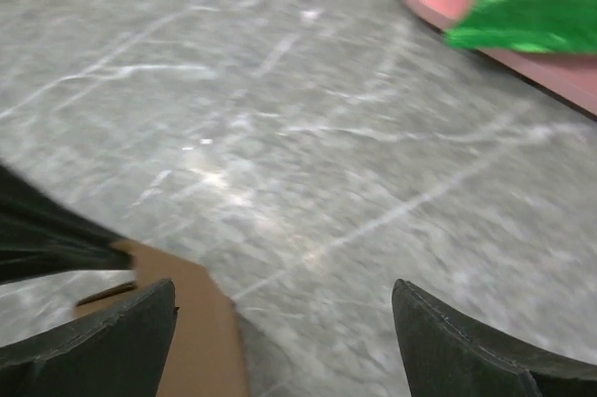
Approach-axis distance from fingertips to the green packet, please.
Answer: 22.4 centimetres
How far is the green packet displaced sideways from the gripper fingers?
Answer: Right by 16.9 centimetres
